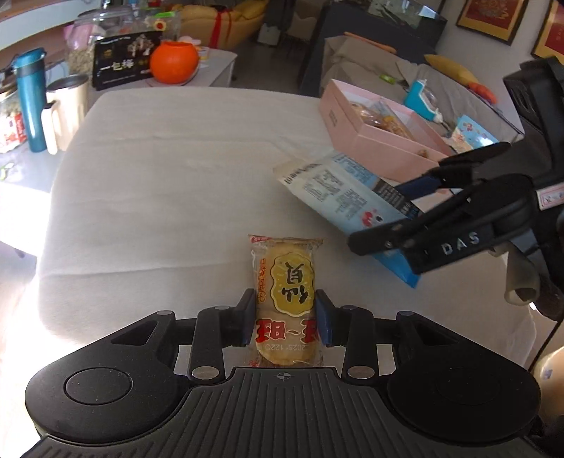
Depth estimate for the surface at (x=320, y=312), please. A rough figure will do.

116 mm

How far off is the surface at (x=320, y=312) from the surface at (x=292, y=388)? A rough figure will do.

63 mm

Distance of the surface at (x=72, y=109) relative to the surface at (x=437, y=32)? A rough figure will do.

2534 mm

What's the depth of the surface at (x=437, y=32) in this frame? A rough figure will do.

1459 mm

Which is the closer of the two, the surface at (x=292, y=388) or the surface at (x=80, y=299)?

the surface at (x=292, y=388)

The surface at (x=385, y=87) and the surface at (x=72, y=109): which of them is farther from the lens?

the surface at (x=385, y=87)

